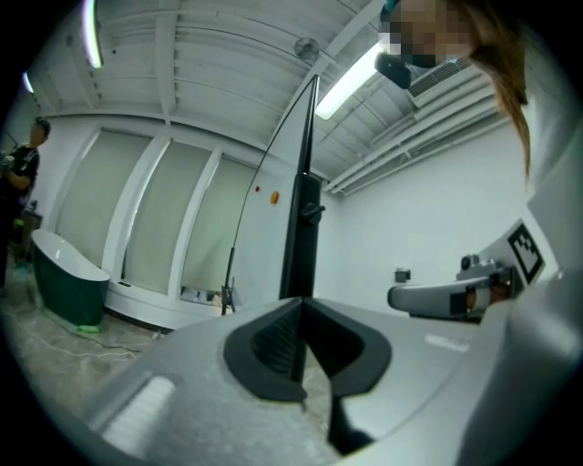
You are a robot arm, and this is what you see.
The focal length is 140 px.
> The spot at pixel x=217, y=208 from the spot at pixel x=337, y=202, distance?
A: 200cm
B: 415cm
A
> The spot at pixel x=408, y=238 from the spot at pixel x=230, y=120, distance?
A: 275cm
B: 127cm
A
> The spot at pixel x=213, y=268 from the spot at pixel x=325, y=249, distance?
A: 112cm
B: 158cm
B
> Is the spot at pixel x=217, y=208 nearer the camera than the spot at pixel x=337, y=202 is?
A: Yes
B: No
A
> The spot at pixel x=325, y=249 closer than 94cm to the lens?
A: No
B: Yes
A
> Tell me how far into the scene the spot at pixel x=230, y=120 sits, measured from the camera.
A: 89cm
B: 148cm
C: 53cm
B
